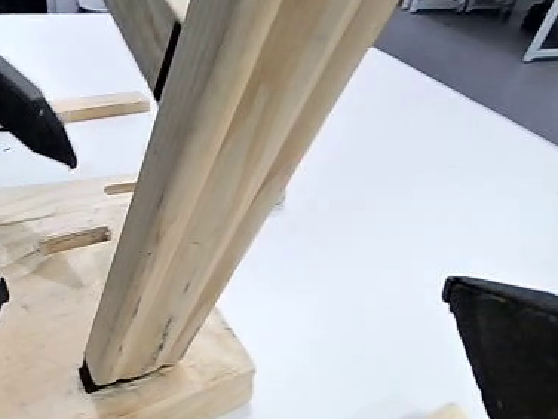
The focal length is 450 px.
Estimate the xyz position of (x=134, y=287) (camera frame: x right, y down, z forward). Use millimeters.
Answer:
(-41, 22, 122)

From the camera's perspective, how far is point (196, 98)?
95 millimetres

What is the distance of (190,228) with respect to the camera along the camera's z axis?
11.3 centimetres

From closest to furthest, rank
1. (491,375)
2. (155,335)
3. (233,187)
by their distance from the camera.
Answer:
(491,375)
(233,187)
(155,335)

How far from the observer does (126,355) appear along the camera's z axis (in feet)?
0.470

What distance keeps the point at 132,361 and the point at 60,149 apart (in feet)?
0.487

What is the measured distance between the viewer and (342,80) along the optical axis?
10.4 centimetres

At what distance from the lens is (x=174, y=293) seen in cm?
13.1

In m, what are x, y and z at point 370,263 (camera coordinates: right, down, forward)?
(0.059, 0.036, 0.298)

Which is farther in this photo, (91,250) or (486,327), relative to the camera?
(91,250)

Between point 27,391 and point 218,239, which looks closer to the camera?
point 218,239

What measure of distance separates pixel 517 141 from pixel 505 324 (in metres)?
0.453

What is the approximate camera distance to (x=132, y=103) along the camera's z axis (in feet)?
1.373

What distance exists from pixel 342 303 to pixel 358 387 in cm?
5.4

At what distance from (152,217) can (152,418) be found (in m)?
0.096

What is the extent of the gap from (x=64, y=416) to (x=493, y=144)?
448 mm

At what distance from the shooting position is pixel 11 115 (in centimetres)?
24.7

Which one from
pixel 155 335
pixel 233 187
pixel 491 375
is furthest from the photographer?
pixel 155 335

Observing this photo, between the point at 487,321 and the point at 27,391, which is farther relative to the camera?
the point at 27,391

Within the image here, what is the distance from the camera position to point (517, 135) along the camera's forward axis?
49.5cm

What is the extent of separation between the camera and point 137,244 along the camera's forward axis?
116mm

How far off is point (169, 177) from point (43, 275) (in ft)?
0.479

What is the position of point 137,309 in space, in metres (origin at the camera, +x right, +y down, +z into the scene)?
(-0.042, 0.030, 0.128)
